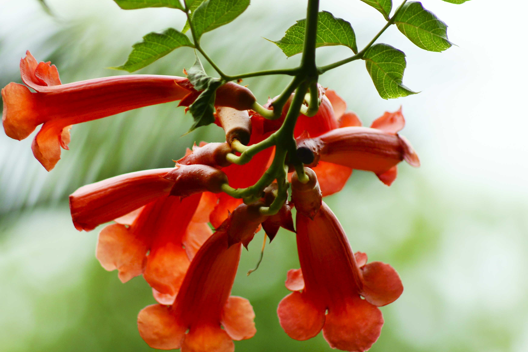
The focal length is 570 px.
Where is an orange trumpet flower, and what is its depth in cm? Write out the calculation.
Location: (332, 281)
Endpoints: (295, 178), (355, 351)
Size in pixels = sqrt((355 - 295)**2 + (351 - 178)**2) = 183 px
Physical size ~ 6.5 cm
Distance = focal length * physical size / size in pixels = 570 * 6.5 / 183 = 20.2 cm
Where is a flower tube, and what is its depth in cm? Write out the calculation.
Location: (74, 103)
Endpoints: (2, 116), (184, 80)
Size in pixels = sqrt((184 - 2)**2 + (116 - 80)**2) = 186 px
Physical size ~ 6.4 cm
Distance = focal length * physical size / size in pixels = 570 * 6.4 / 186 = 19.6 cm
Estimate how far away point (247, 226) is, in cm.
18.1
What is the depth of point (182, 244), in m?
0.228
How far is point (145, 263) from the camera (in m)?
0.222
